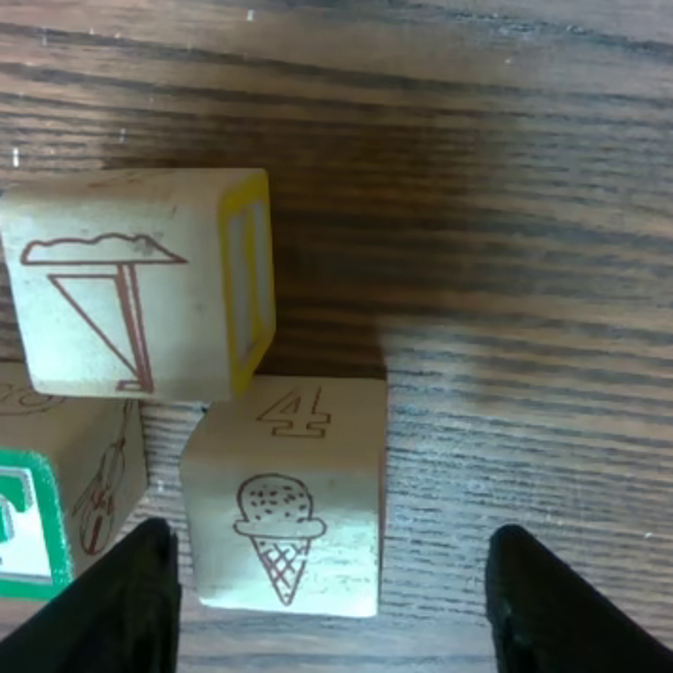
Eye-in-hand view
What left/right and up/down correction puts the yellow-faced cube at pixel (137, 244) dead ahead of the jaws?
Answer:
2.7 cm to the left and 4.8 cm up.
